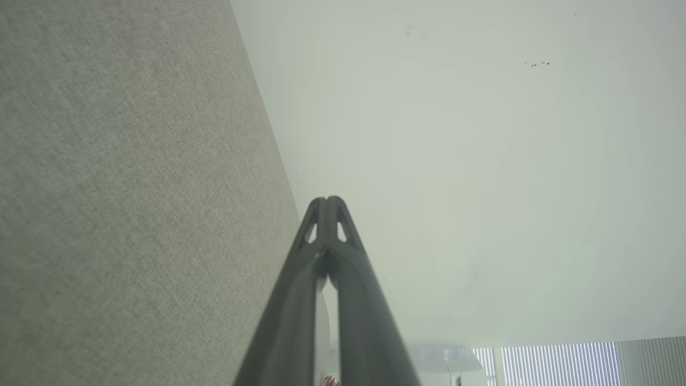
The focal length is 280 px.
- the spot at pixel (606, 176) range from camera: 72.9 centimeters
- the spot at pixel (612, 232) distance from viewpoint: 76.9 centimeters
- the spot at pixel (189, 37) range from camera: 23.6 centimeters
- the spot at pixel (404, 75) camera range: 58.0 centimeters
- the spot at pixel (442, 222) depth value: 83.1 centimeters
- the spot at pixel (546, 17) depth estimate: 51.6 centimeters
